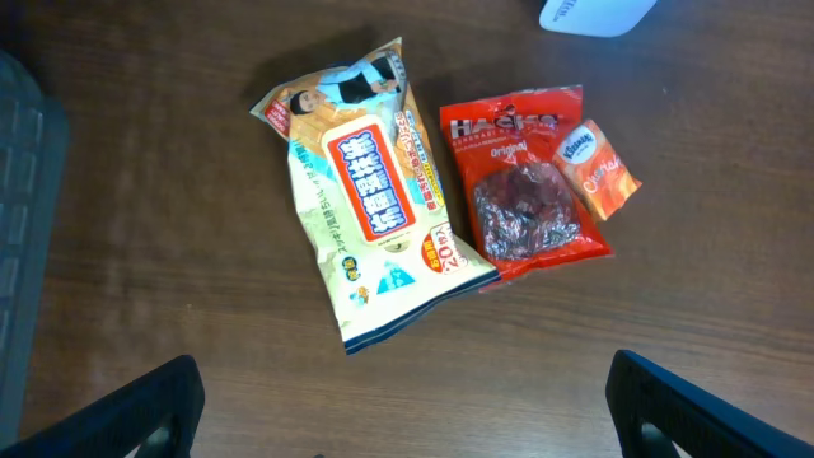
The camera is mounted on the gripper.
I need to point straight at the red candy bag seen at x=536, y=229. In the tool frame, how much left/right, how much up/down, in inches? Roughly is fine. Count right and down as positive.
4, 3
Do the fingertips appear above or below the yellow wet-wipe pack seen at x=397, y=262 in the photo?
below
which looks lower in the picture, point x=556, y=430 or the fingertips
point x=556, y=430
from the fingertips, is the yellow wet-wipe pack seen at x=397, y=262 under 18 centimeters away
nope
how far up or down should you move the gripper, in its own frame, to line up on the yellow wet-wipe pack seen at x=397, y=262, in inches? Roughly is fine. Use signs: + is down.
4
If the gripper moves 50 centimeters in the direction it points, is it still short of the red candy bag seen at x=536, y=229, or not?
nope
